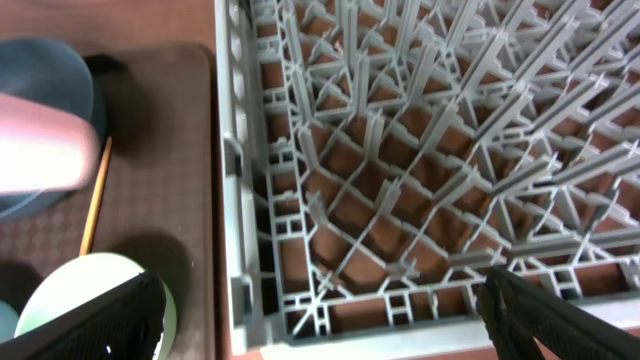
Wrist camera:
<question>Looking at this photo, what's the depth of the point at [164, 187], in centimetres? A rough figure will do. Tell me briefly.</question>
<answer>33 centimeters from the camera.</answer>
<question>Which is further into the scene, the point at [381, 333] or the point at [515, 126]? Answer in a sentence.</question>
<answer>My answer is the point at [515, 126].</answer>
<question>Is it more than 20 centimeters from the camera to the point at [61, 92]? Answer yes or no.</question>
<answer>Yes</answer>
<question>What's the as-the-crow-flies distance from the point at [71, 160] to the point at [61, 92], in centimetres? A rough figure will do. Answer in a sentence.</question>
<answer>That's roughly 18 centimeters.</answer>
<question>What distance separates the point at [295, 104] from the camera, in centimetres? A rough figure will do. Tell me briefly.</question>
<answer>Somewhere near 33 centimeters.</answer>
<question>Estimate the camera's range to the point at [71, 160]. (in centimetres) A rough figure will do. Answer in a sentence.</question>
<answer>It's roughly 25 centimeters from the lens.</answer>
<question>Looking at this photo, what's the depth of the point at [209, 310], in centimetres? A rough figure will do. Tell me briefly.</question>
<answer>Roughly 29 centimeters.</answer>
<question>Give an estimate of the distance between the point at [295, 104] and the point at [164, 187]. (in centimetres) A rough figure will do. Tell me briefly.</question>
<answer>Estimated: 16 centimeters.</answer>
